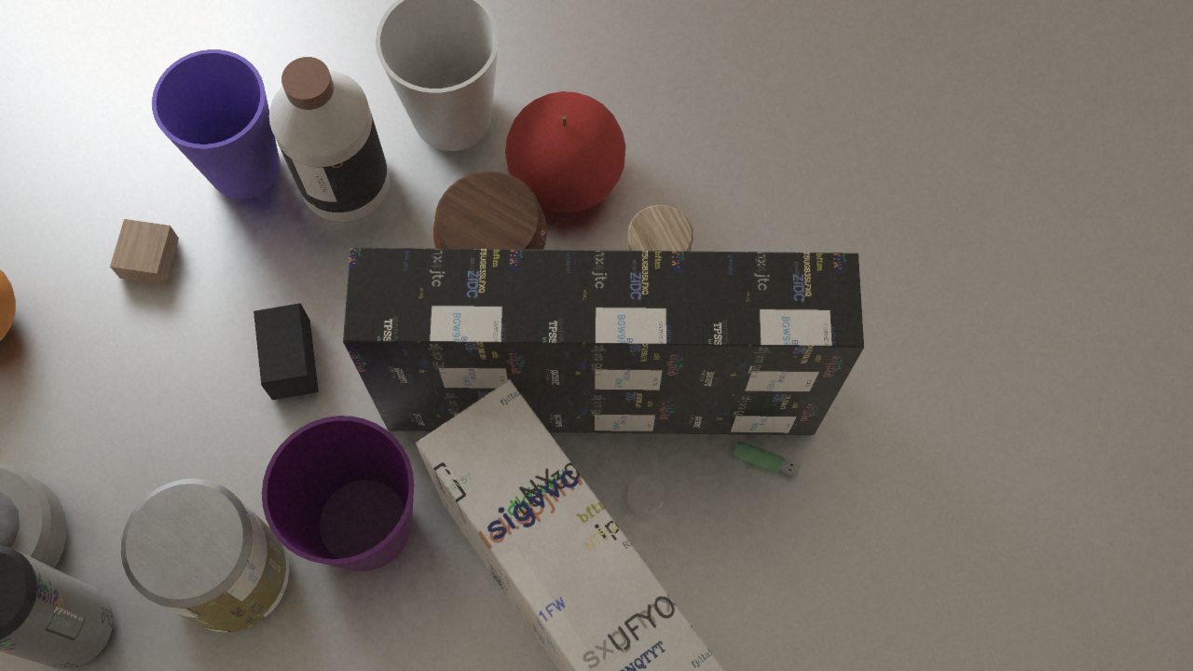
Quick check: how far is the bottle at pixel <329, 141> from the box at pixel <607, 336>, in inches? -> about 9.7in
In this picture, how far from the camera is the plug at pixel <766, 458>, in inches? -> about 34.8in
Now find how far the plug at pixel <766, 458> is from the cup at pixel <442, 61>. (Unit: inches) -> about 14.3in
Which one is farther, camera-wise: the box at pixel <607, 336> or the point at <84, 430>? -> the point at <84, 430>
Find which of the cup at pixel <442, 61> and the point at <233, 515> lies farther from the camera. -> the cup at pixel <442, 61>
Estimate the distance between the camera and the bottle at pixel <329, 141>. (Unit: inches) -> about 33.7in
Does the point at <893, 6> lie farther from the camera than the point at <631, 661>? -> yes
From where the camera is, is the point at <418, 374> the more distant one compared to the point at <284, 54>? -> no
